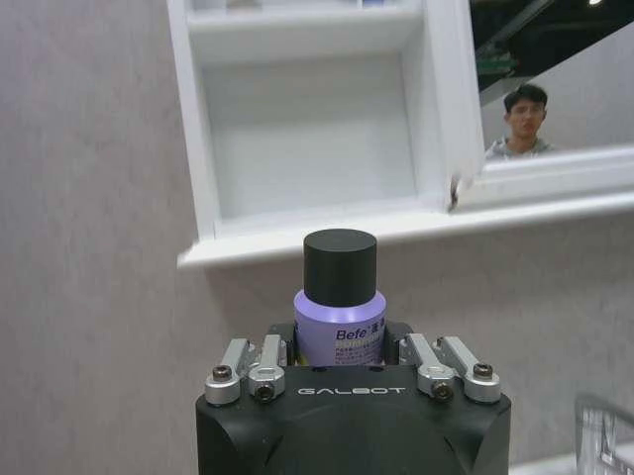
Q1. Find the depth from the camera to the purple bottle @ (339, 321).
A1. 17.4 centimetres.

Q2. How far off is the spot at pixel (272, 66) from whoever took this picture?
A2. 51.3 centimetres.

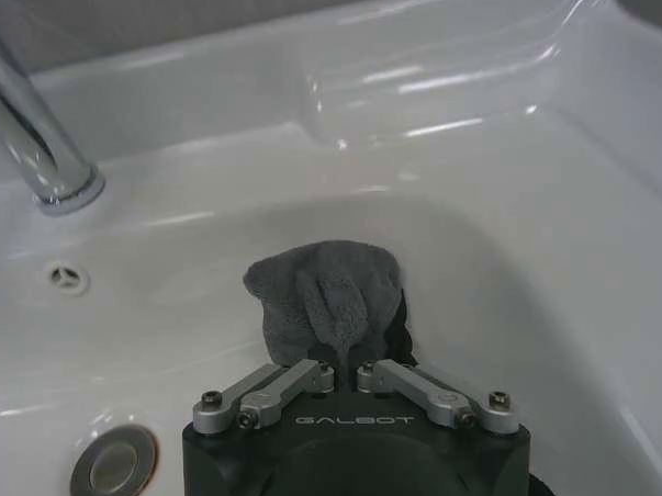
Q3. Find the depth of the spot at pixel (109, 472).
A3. 28.6 centimetres.

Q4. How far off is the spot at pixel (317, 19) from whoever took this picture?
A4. 30.0 centimetres.

